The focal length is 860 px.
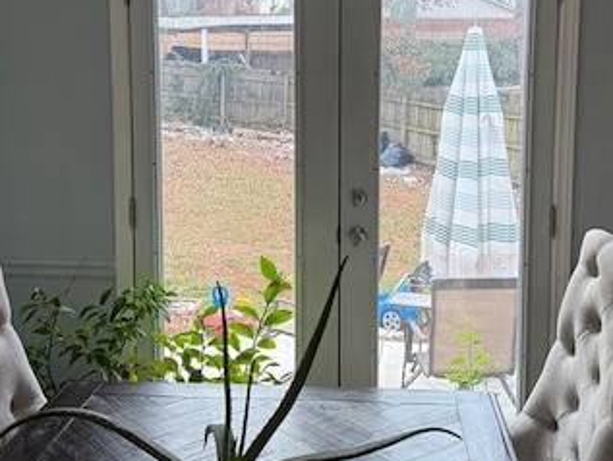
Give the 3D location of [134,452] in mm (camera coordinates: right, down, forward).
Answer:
(-322, 411, 1656)

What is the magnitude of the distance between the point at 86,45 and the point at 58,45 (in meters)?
0.10

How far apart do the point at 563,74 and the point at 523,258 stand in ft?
2.06

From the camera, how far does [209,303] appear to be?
3.02 m

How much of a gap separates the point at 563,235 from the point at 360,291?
707 mm

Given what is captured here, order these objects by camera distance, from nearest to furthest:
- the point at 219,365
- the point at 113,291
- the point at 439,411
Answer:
the point at 439,411
the point at 219,365
the point at 113,291

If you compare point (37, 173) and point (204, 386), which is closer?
point (204, 386)

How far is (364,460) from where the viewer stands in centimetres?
166

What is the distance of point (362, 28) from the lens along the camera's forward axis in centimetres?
279

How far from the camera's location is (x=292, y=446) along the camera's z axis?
5.56ft

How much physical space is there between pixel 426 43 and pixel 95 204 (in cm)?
127

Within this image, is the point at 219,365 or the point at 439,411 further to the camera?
the point at 219,365

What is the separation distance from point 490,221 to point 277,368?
91cm

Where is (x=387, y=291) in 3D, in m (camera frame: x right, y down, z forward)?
(0.28, 0.21, 2.99)

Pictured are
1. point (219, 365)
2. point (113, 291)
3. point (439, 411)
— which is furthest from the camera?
point (113, 291)

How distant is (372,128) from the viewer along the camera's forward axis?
2.86 m

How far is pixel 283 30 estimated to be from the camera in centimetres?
283

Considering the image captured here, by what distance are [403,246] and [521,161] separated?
0.49 m

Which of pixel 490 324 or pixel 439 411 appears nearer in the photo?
pixel 439 411

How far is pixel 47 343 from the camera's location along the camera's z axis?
3.06 meters

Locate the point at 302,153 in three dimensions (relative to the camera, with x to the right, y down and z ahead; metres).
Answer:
(-0.01, -0.26, 2.90)

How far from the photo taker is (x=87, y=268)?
121 inches

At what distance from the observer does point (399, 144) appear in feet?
9.43
